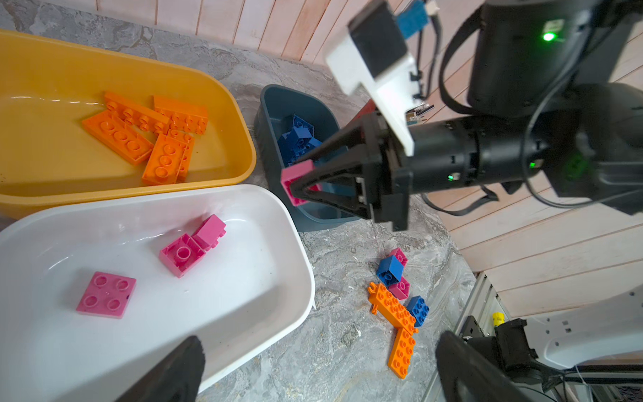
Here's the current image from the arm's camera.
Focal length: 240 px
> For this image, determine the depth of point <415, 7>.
Approximately 0.143 meters.
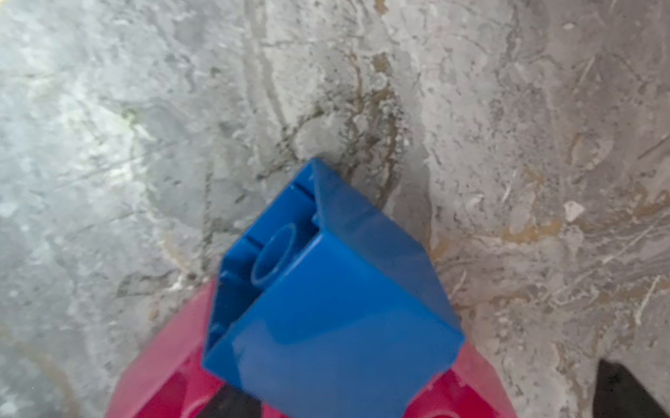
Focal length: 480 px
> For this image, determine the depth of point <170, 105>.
Approximately 0.104 meters.
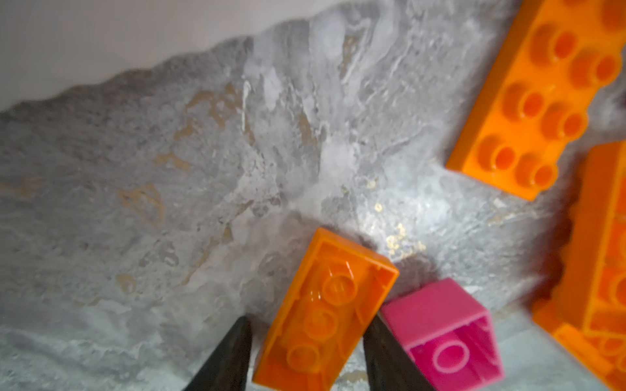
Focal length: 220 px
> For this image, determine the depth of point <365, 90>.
Approximately 0.076 meters.
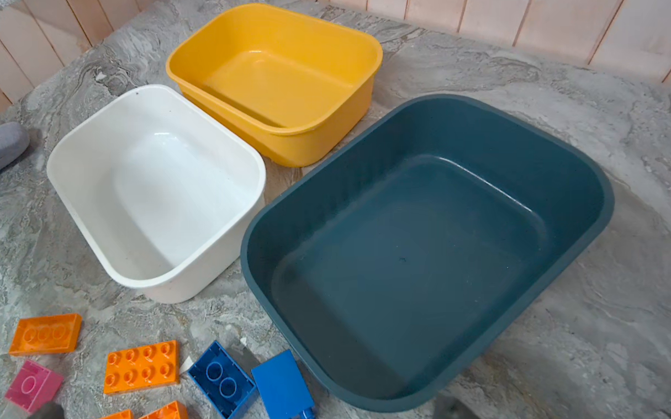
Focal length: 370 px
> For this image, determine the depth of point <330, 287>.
Approximately 0.325 meters.
